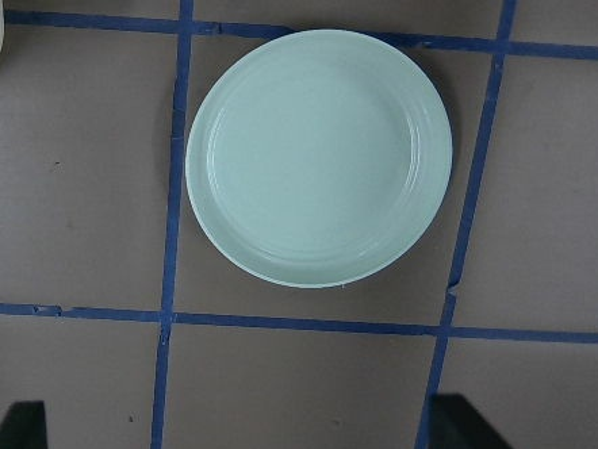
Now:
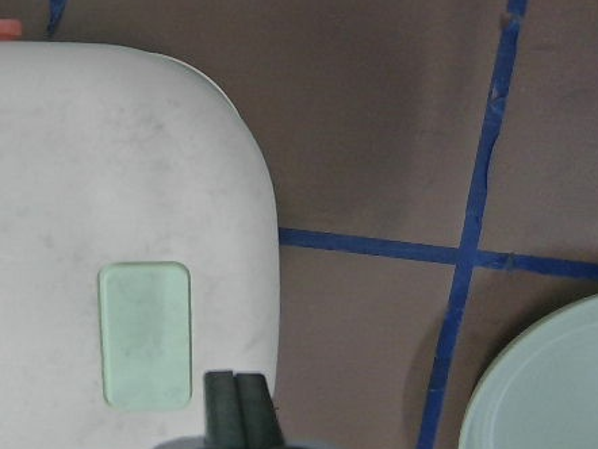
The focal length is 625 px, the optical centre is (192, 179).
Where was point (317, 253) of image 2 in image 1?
[71, 31]
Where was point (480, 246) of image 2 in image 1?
[195, 17]
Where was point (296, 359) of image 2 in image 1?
[67, 120]
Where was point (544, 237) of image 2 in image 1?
[241, 6]
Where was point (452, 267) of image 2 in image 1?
[175, 35]
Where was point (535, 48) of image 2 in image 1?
out of view
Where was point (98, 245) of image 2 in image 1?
out of view
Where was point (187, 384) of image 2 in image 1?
out of view
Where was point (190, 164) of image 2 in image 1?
out of view
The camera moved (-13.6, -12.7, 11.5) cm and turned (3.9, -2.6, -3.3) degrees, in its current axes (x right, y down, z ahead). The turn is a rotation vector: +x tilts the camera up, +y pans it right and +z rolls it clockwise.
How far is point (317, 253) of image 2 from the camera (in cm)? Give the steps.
Same point in image 1: (71, 31)
Lens distortion: small
Without the rotation = (71, 31) rotated by (-3.9, 2.6, 3.3) degrees = (109, 70)
Disparity in x = 109 − 317 = -208 px
Pixels from centre = 109 − 192 = -83 px
Depth = (focal length × move right − pixels from centre × move ahead) / disparity = (625 × (-13.6) − (-83) × 11.5) / (-208) = (-8500 − (-954.5)) / (-208) = -7545.5 / (-208) = 36.3 cm
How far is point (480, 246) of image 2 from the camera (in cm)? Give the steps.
Same point in image 1: (195, 17)
Lens distortion: small
Without the rotation = (195, 17) rotated by (-3.9, 2.6, 3.3) degrees = (231, 63)
Disparity in x = 231 − 480 = -249 px
Pixels from centre = 231 − 192 = 39 px
Depth = (focal length × move right − pixels from centre × move ahead) / disparity = (625 × (-13.6) − 39 × 11.5) / (-249) = (-8500 − 448.5) / (-249) = -8948.5 / (-249) = 35.9 cm
